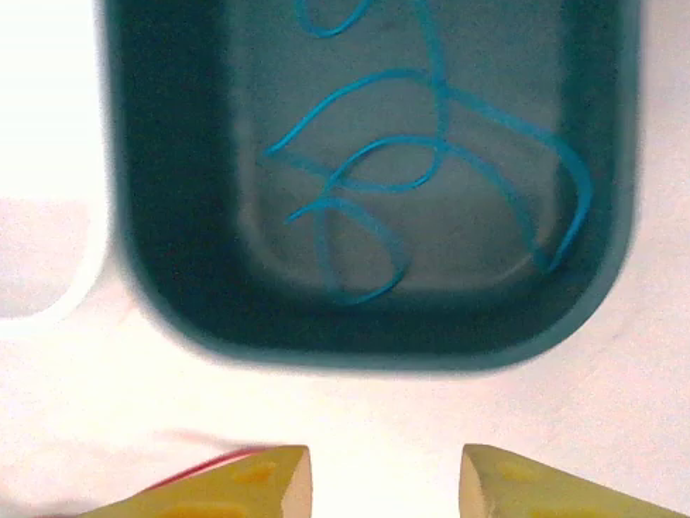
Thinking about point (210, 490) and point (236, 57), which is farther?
point (236, 57)

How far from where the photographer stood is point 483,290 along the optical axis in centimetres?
21.7

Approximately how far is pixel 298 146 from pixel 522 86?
3.66 inches

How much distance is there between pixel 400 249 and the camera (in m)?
0.227

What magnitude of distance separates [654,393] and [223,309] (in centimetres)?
16.6

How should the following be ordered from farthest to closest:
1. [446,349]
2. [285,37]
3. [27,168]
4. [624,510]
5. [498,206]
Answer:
1. [27,168]
2. [285,37]
3. [498,206]
4. [446,349]
5. [624,510]

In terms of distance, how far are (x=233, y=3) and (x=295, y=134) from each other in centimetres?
6.2

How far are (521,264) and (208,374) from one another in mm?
150

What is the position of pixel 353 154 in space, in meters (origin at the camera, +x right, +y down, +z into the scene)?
(0.004, -0.043, 0.230)

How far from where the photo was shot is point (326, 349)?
0.590ft

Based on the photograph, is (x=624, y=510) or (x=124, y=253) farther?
(x=124, y=253)

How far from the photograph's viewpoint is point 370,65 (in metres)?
0.225

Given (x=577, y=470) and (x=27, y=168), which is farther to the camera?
(x=27, y=168)

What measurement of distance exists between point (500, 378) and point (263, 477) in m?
0.162

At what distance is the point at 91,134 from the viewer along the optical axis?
0.880ft

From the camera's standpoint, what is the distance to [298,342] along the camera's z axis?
0.625ft

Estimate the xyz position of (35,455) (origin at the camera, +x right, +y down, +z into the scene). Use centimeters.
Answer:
(-16.2, 10.3, 29.6)

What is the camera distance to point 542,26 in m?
0.204

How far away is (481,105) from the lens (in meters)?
0.213

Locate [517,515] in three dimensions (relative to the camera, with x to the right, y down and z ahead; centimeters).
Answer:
(2.1, 3.2, 6.6)

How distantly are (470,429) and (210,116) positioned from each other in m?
0.168

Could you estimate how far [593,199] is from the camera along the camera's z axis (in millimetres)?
169

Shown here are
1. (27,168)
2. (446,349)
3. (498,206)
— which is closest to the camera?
(446,349)
